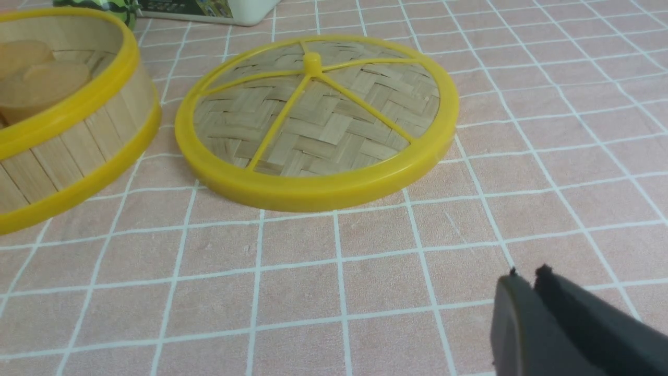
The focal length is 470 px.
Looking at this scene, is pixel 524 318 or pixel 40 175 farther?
pixel 40 175

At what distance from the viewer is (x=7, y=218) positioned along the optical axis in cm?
31.2

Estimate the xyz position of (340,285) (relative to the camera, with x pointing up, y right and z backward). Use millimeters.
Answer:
(-50, -2, -267)

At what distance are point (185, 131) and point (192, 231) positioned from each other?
9.4 cm

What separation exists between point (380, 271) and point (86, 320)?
166 millimetres

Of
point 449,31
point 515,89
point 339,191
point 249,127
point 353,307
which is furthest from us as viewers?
point 449,31

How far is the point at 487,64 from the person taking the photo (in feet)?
1.413

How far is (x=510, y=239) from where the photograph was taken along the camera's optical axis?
282 millimetres

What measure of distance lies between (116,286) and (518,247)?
0.777 feet

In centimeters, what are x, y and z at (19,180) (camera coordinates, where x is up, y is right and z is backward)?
(1.0, -20.7, -30.2)

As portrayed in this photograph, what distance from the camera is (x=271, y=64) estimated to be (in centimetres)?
39.7

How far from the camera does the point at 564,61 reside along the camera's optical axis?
0.424 metres

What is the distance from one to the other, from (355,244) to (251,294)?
6.7cm

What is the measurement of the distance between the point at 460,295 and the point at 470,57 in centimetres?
26.7

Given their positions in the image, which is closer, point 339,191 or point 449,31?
point 339,191

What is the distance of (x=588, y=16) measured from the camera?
48.5 centimetres

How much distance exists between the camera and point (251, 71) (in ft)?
1.302

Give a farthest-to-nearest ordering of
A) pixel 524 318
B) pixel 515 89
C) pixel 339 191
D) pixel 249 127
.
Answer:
pixel 515 89 → pixel 249 127 → pixel 339 191 → pixel 524 318

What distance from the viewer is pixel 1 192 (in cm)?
30.1

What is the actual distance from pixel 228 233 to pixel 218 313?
0.060 metres

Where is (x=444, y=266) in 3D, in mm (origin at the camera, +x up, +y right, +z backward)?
(-40, 58, -271)

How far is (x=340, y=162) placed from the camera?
1.033ft

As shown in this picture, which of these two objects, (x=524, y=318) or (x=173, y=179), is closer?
(x=524, y=318)
